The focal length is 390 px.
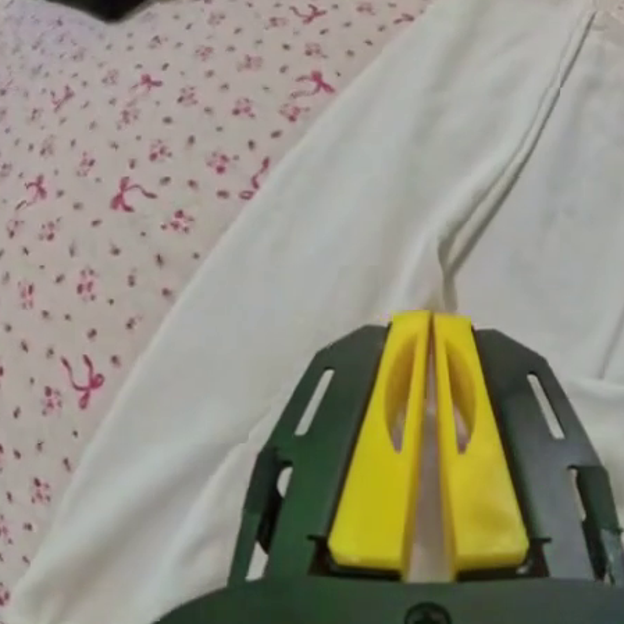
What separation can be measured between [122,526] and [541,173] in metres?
0.309

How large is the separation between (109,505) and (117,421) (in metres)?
0.044

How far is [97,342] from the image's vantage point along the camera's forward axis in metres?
0.212

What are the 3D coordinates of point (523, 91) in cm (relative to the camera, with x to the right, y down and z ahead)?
(13.7, -15.8, 21.9)

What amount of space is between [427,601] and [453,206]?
0.638 ft

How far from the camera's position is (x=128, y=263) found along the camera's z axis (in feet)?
0.729

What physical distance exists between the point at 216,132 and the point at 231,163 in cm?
2.9

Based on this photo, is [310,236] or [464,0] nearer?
[310,236]

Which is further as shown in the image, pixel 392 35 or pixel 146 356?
pixel 392 35

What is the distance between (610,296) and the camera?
0.588 feet

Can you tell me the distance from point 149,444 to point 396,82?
258 millimetres

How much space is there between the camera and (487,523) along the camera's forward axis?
0.059 metres

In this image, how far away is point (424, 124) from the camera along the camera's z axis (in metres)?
0.217

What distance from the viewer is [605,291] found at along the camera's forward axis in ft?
0.593

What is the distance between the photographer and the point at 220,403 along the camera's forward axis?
0.196 metres

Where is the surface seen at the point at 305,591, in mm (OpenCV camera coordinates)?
(-4, 42, 51)

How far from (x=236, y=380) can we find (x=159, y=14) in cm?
32.5

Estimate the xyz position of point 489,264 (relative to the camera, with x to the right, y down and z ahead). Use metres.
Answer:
(0.094, -0.026, 0.194)

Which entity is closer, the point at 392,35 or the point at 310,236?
the point at 310,236

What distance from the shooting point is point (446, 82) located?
0.225 meters

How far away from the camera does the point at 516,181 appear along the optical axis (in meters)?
0.202
